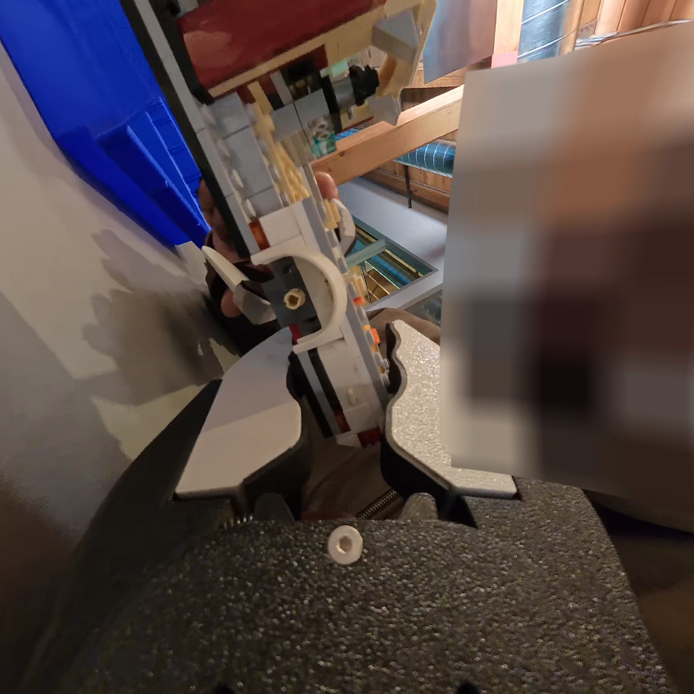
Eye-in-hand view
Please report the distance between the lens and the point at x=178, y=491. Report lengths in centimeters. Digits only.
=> 6
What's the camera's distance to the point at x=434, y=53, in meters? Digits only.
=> 1.74
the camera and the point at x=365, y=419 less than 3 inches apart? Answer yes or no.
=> No.
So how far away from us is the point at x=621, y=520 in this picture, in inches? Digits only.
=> 9
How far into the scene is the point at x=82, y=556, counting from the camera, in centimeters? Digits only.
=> 5
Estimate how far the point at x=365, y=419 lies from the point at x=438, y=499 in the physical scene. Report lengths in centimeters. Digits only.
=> 4
